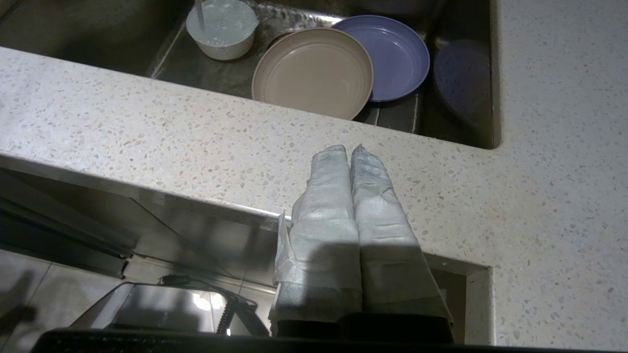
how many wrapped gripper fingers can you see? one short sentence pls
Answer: There are two wrapped gripper fingers in view.
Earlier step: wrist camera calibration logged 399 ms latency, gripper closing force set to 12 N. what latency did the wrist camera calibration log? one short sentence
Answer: The wrist camera calibration logged a latency of 399 ms.
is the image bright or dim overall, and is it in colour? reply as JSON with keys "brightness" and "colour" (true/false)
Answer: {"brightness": "dim", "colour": true}
What's the camera's distance to point [196, 194]?
Answer: 23.5 cm
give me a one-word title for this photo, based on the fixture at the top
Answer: Sink
